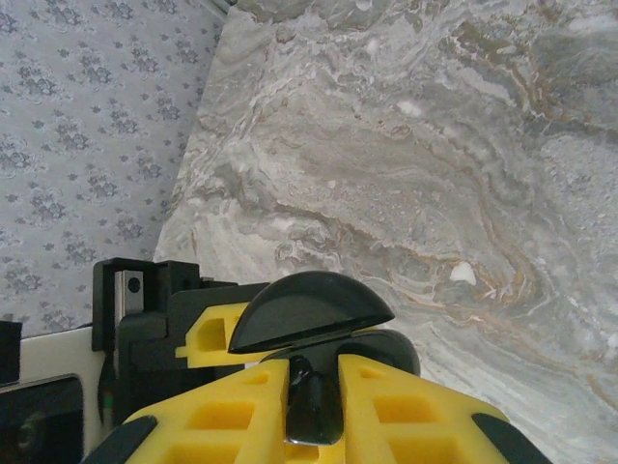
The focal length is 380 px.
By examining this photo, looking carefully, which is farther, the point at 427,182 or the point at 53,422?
the point at 427,182

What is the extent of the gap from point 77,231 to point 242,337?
0.633 m

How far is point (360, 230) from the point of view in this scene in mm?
389

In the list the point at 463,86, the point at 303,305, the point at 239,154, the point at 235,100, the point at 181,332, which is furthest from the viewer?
the point at 235,100

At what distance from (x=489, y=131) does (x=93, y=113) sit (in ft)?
1.947

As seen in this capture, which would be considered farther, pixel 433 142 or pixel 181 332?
pixel 433 142

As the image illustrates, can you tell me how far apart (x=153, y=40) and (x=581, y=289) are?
727 mm

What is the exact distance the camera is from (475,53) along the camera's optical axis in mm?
354

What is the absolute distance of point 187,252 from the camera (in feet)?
1.929

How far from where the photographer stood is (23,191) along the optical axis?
55.6 centimetres

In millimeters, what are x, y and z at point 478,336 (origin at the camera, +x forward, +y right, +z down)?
(293, 131, 81)

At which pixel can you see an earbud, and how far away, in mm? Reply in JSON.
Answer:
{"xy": [311, 411], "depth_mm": 90}

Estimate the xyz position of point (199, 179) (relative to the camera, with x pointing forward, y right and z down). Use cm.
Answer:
(62.1, -18.3, -8.8)

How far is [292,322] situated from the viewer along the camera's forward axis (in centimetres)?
9.6

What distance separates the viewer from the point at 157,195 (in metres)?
0.706

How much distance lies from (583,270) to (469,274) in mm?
77

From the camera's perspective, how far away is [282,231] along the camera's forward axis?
463 mm

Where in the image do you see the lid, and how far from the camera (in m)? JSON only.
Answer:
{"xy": [309, 307], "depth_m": 0.095}

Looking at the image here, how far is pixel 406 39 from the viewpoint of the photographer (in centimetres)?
41.2
